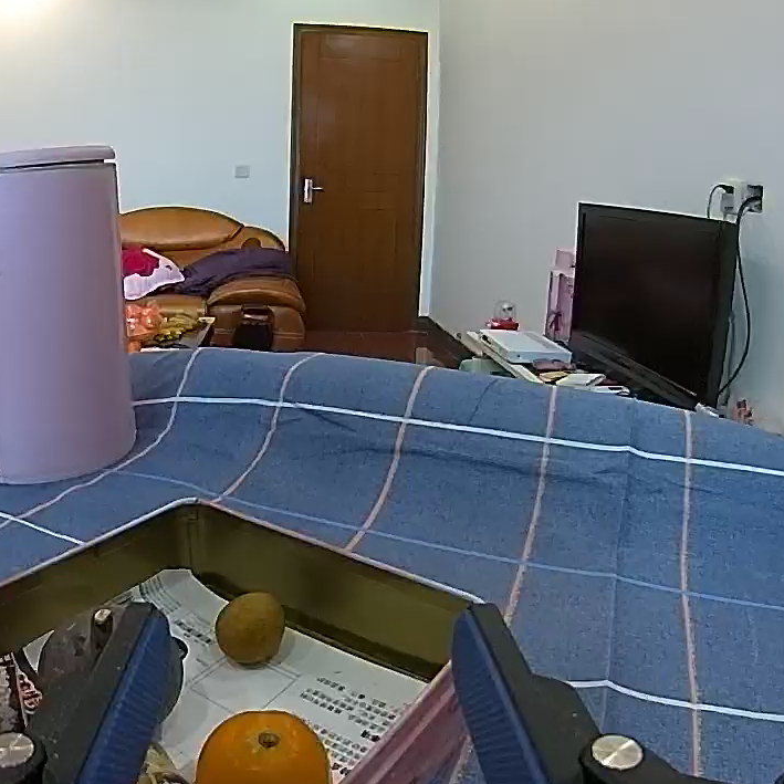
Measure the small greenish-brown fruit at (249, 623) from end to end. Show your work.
Actual span ~ 3.0 cm
Opposite edges: (249, 593), (249, 667)
Span in pixels = 667 - 593 = 74 px
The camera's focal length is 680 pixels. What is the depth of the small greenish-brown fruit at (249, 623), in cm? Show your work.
Distance = focal length * actual span / span in pixels = 680 * 3.0 / 74 = 27.6 cm
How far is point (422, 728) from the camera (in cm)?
18.1
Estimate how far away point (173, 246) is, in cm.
377.0
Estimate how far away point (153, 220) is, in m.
3.798
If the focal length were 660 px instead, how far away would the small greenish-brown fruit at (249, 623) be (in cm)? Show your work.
Distance = focal length * actual span / span in pixels = 660 * 3.0 / 74 = 26.8 cm
